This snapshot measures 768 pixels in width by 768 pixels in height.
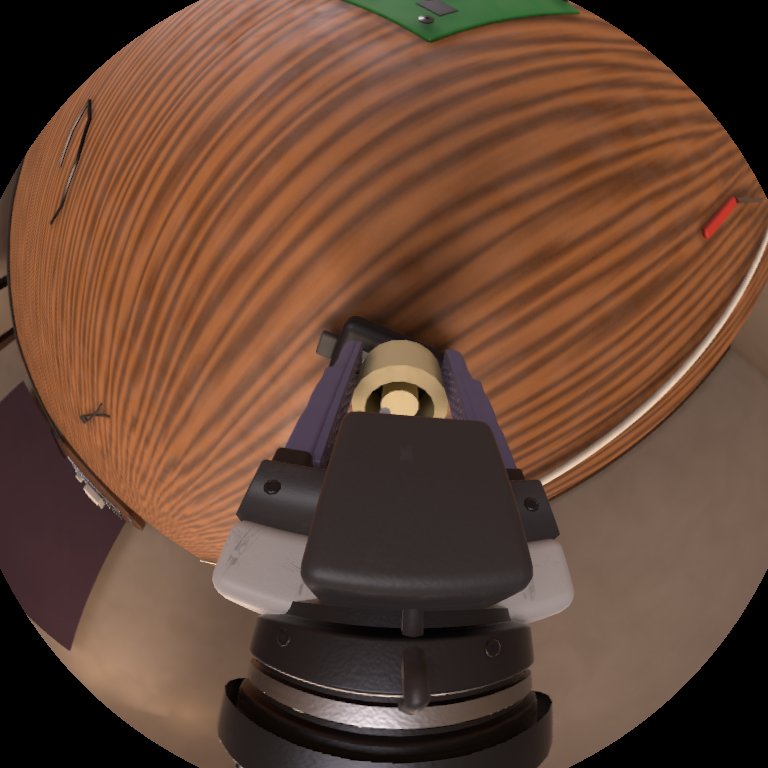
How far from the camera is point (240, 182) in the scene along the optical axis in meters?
0.14

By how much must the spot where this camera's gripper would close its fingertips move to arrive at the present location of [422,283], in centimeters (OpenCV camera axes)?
(1.6, -5.7, 1.2)

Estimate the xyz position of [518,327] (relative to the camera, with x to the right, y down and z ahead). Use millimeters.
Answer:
(112, -47, 190)

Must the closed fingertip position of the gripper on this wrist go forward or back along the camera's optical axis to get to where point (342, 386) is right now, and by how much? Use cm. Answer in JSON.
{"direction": "back", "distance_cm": 5.0}

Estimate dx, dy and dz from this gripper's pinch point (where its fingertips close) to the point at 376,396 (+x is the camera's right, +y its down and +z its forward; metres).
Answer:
(-0.018, 0.027, 0.010)

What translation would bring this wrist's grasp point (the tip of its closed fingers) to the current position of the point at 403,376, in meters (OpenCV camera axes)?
(-0.002, 0.014, -0.034)

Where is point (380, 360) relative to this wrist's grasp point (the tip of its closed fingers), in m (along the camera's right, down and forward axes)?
(-0.014, 0.005, -0.024)

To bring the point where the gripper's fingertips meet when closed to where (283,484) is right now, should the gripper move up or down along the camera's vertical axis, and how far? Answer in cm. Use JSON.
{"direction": "down", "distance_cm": 4.3}

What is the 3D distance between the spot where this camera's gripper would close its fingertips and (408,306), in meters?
0.05

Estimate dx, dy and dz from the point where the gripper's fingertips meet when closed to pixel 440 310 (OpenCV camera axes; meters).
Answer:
(0.031, -0.039, 0.022)

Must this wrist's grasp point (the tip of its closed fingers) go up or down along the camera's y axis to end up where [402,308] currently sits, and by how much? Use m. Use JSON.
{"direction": "up", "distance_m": 0.040}

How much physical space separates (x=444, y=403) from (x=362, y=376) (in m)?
0.05

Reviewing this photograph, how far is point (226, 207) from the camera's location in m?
0.15

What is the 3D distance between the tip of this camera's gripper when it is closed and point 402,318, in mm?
43

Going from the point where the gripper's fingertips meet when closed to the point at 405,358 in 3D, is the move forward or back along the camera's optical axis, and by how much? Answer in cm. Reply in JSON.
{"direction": "back", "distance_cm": 2.8}

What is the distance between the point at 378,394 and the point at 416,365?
52 mm

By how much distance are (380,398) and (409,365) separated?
0.05 meters

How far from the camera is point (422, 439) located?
0.04 metres

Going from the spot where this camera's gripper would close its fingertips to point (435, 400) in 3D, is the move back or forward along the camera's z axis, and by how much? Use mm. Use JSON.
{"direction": "back", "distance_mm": 28}

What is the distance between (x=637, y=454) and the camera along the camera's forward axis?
1213 millimetres
